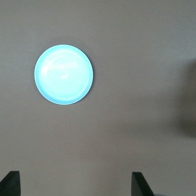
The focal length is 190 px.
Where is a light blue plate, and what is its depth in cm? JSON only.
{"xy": [64, 75], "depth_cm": 60.2}
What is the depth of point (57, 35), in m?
0.59
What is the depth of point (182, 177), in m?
0.65
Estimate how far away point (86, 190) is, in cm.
67.5
